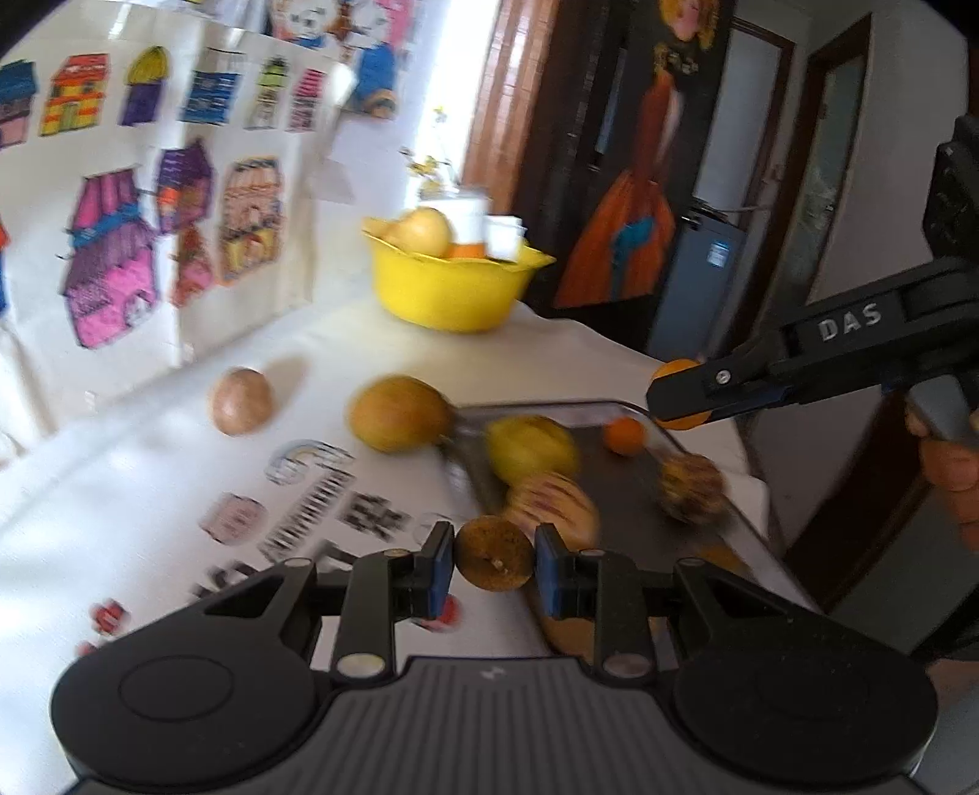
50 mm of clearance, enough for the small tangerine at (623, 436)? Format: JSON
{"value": true}
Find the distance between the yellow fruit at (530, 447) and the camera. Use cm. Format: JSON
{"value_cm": 27.9}
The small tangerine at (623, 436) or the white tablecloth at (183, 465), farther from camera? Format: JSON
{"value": "small tangerine"}
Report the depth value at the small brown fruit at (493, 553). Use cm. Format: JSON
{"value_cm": 12.4}
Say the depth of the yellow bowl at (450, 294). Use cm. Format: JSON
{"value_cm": 44.6}
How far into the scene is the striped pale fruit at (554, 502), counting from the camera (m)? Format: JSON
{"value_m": 0.235}
